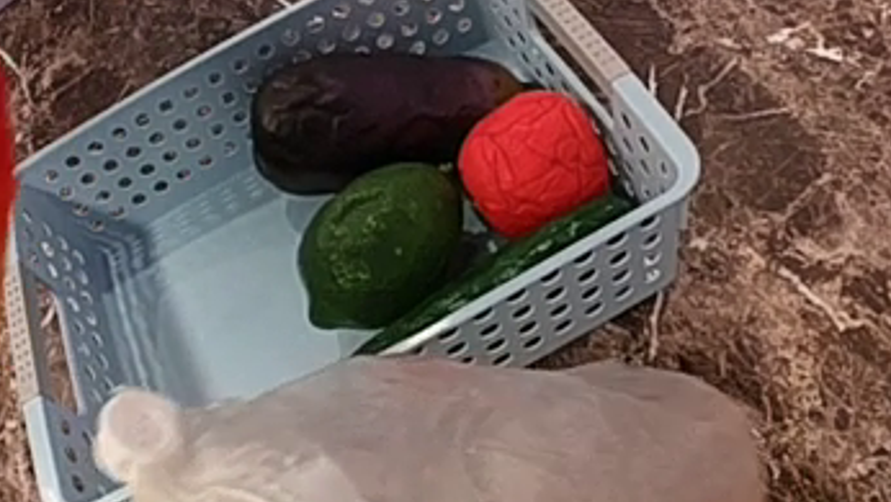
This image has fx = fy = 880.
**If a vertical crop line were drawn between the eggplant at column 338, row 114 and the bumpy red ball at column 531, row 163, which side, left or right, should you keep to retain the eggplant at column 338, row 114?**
Left

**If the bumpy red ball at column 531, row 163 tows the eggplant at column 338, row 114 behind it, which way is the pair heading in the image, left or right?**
Right

